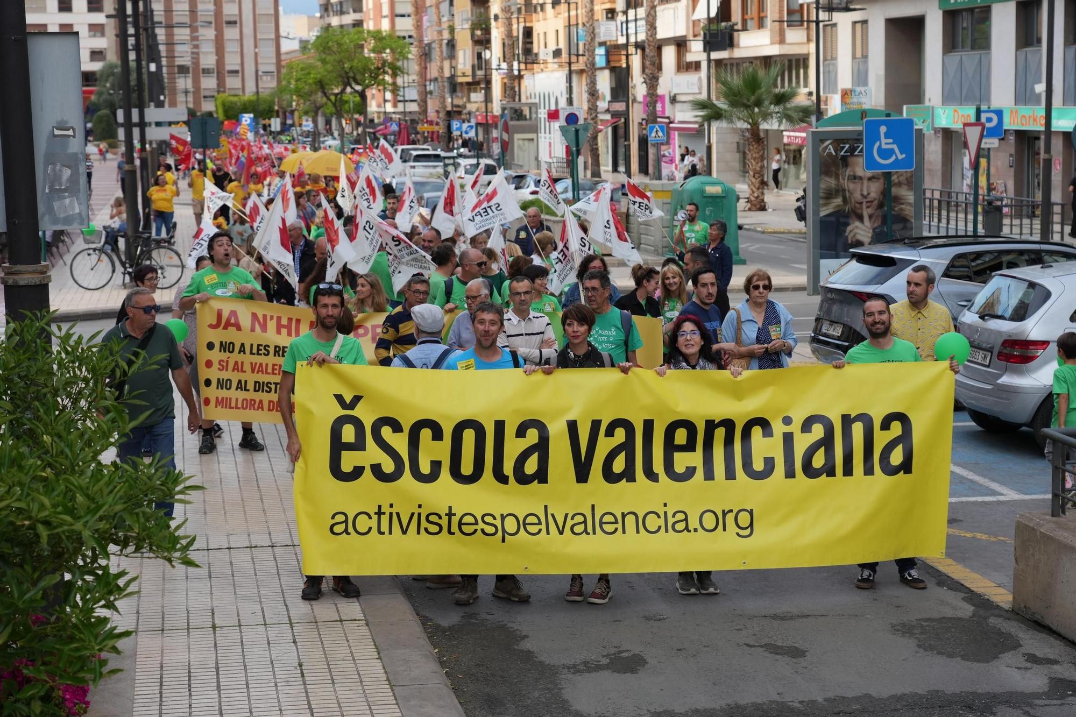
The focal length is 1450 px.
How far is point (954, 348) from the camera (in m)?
8.445
